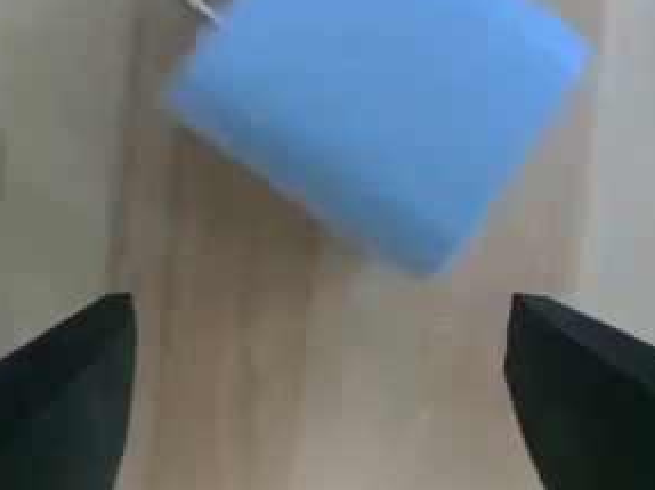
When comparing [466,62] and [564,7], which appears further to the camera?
[564,7]

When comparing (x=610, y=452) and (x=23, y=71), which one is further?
(x=23, y=71)

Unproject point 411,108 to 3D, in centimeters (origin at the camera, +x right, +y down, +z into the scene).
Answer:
(1.1, -1.7, 9.5)

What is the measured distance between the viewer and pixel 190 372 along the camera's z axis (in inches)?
4.73

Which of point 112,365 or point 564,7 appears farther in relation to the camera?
point 564,7

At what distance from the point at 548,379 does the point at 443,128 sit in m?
0.035

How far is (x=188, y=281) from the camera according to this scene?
0.119 metres

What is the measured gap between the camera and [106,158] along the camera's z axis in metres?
0.117

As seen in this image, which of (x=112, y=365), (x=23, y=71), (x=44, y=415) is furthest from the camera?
(x=23, y=71)

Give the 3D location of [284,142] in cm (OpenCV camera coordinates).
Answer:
(-0.6, -1.3, 9.5)

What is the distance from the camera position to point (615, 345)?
9.1 cm

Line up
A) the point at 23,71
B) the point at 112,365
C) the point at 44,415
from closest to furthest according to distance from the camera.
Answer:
1. the point at 44,415
2. the point at 112,365
3. the point at 23,71

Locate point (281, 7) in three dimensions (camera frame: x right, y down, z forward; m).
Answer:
(-0.006, -0.030, 0.093)

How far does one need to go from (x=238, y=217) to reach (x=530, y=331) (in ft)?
0.157

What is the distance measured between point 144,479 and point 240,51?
71 millimetres

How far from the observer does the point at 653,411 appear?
78 mm

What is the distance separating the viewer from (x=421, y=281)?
0.124 meters

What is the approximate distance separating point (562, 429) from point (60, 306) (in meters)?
0.076

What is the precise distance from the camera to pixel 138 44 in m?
0.117

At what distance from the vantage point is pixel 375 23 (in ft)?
0.310

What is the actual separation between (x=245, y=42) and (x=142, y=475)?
7.1 centimetres

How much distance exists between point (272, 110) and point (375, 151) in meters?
0.014

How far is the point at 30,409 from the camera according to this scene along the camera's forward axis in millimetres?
68
